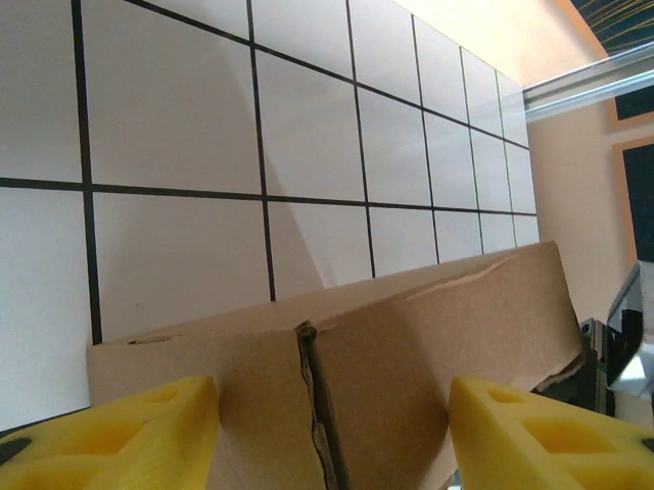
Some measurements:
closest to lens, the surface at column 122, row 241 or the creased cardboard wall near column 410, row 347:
The creased cardboard wall near column 410, row 347.
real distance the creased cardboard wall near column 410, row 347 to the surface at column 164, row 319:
15.1 centimeters.
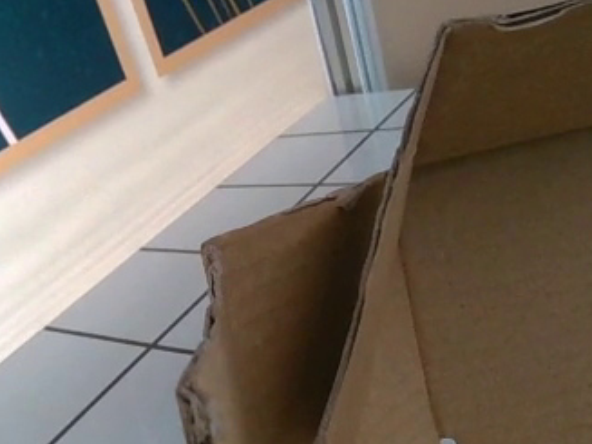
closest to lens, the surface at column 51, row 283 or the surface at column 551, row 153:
The surface at column 551, row 153.
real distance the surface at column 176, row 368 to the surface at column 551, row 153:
26.5 centimeters.
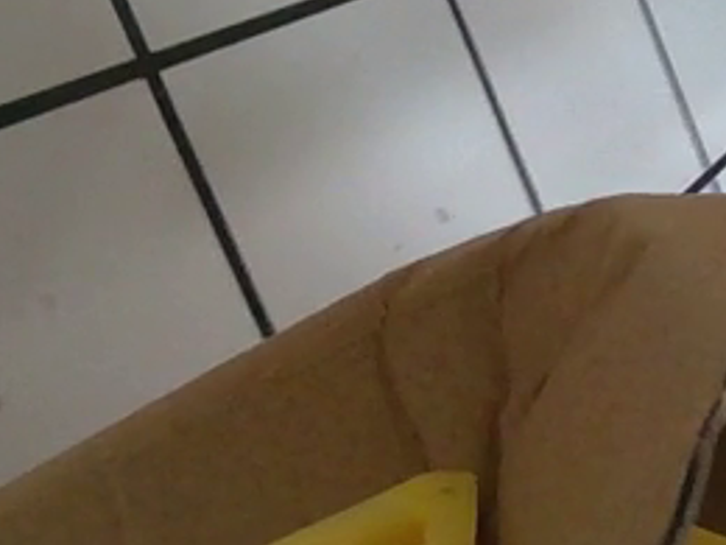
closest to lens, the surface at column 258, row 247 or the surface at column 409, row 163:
The surface at column 258, row 247.
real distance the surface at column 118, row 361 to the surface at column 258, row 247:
3.9 centimeters.
